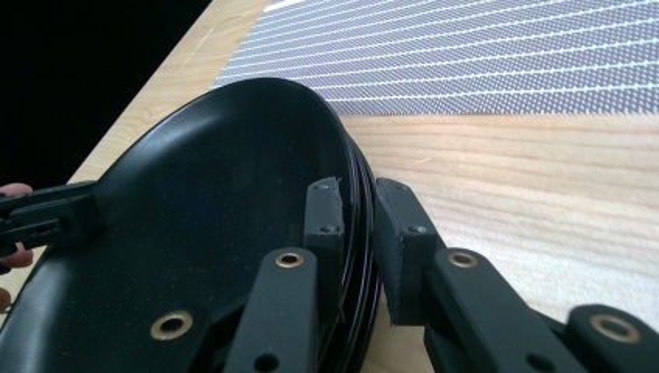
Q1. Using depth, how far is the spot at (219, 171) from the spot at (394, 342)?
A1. 14 cm

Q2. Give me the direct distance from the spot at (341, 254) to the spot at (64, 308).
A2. 20 cm

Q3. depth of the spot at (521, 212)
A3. 13 cm

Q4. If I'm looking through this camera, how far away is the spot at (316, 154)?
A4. 16 cm

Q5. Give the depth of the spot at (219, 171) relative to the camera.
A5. 20 cm

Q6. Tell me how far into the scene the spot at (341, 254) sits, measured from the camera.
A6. 8 cm

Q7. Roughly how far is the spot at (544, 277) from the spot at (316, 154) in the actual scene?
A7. 10 cm

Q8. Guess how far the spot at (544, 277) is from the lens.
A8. 11 cm

